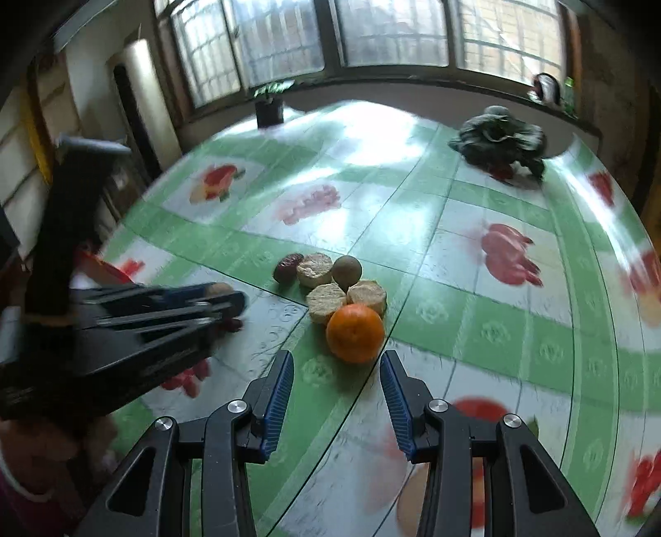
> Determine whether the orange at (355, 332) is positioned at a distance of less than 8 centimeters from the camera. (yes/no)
no
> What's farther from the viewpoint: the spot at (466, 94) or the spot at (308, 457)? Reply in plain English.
The spot at (466, 94), by depth.
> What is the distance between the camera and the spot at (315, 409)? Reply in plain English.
Roughly 13.7 centimeters.
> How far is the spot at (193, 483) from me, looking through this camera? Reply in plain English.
That's 10.9 centimeters.
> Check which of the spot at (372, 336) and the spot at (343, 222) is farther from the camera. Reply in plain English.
That would be the spot at (343, 222).
